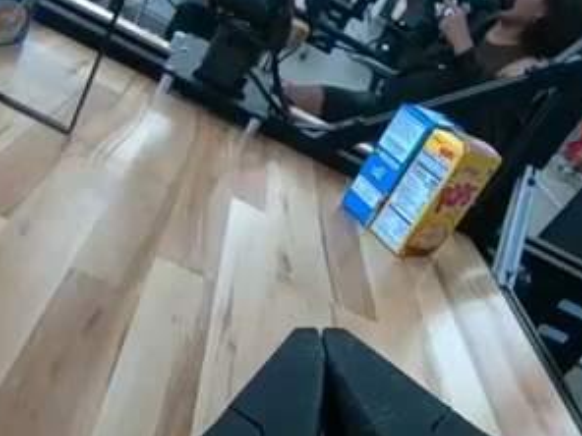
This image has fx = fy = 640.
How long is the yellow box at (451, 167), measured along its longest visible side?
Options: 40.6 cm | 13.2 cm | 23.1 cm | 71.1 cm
13.2 cm
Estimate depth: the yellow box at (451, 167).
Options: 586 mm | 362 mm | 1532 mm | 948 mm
586 mm
